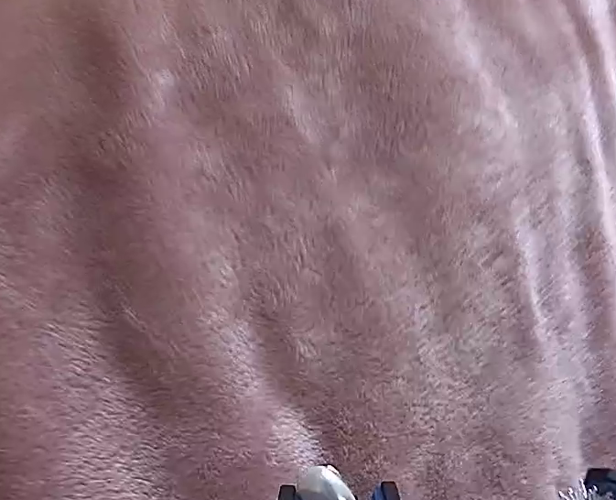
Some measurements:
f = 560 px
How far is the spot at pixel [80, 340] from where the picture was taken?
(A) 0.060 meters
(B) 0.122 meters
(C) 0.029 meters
B
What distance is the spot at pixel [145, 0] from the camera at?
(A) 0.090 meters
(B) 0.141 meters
B
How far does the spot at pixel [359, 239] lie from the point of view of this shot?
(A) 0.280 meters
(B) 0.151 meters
B
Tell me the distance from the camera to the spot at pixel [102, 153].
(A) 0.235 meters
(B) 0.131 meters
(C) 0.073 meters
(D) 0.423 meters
B
